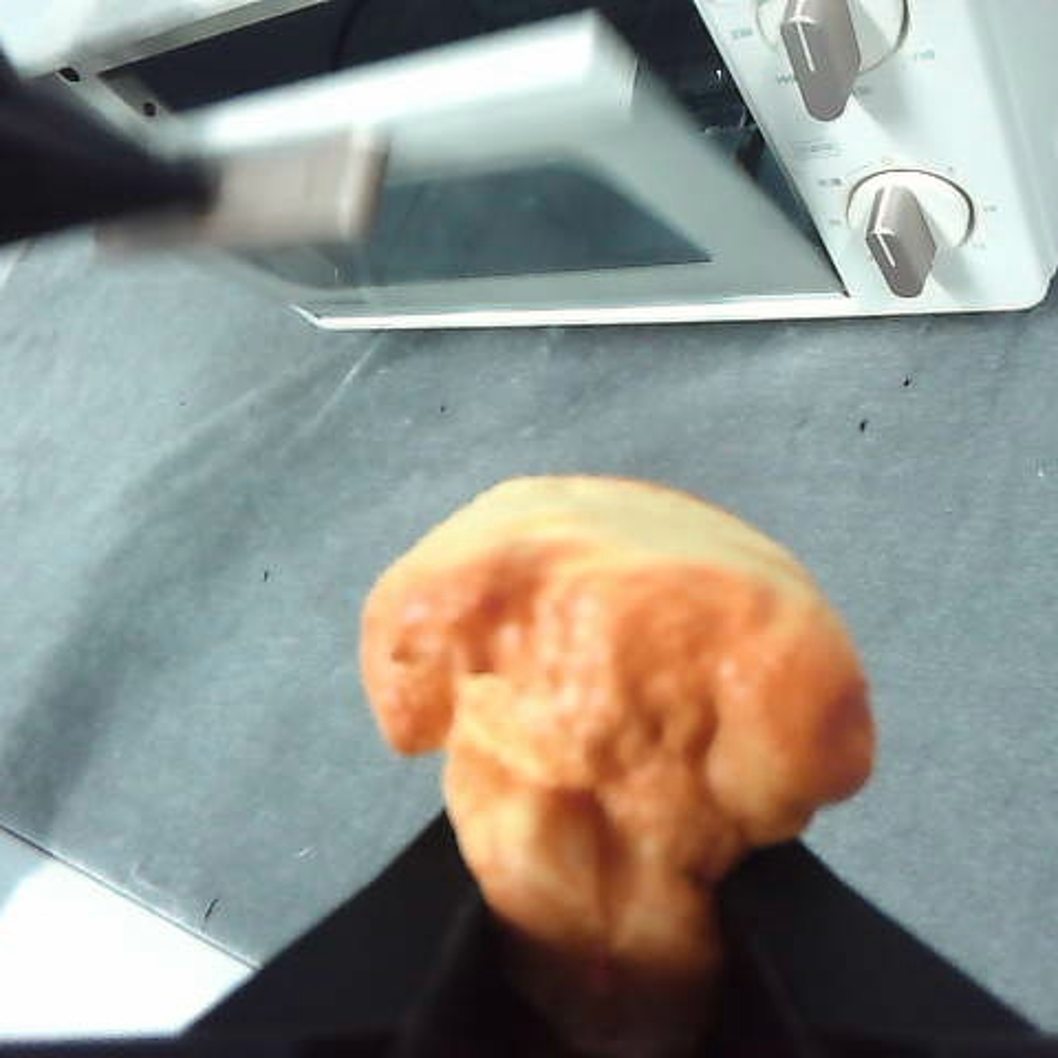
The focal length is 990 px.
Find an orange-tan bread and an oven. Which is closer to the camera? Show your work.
Orange-tan bread: at (616, 708), depth ≈ 7.7 cm
Oven: at (977, 135), depth ≈ 26.6 cm
Depths: 7.7 < 26.6
Closer to the camera: orange-tan bread
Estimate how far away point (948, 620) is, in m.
0.32
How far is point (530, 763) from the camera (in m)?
0.08
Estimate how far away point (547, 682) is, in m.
0.08
